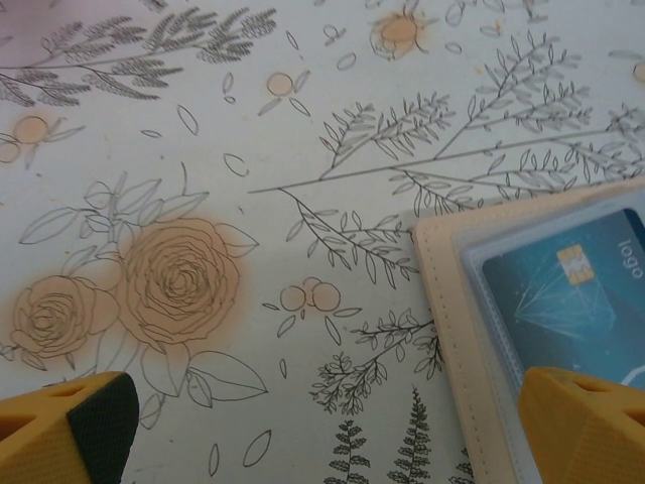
Is the camera more than 30 centimetres away from the credit card at <570, 292>? Answer yes or no.
=> no
Using depth, how far is point <257, 98> from the credit card at <570, 292>? In centimeters, please.
=> Measured in 3D, the distance from point <257, 98> to the credit card at <570, 292> is 12.0 centimetres.
Point <539, 21> closer than point <296, 330>? Answer yes or no.
=> no
Camera-to-point <113, 66> range? In centimeters, please.
=> In camera coordinates, point <113, 66> has a depth of 14.5 centimetres.
Let me know the depth of point <433, 326>. In centimeters, please.
=> Along the camera's viewing axis, point <433, 326> is 12.6 centimetres out.
Compute the depth of point <325, 431> in camera coordinates. In centimeters, please.
=> Relative to the camera, point <325, 431> sits at a depth of 12.1 centimetres.
What distance separates point <347, 19> from the camera? In centimeters, please.
=> Point <347, 19> has a depth from the camera of 14.8 centimetres.
Distance of point <257, 98> from the lens? In centimeters, please.
=> Point <257, 98> has a depth from the camera of 14.2 centimetres.
